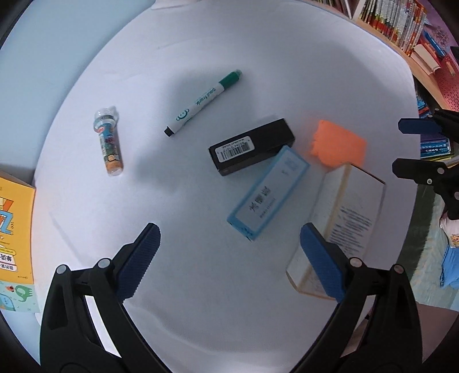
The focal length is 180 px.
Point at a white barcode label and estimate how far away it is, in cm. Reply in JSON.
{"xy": [243, 145], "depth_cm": 14.8}
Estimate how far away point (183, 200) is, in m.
0.171
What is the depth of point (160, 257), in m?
0.164
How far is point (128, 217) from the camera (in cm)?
17.4
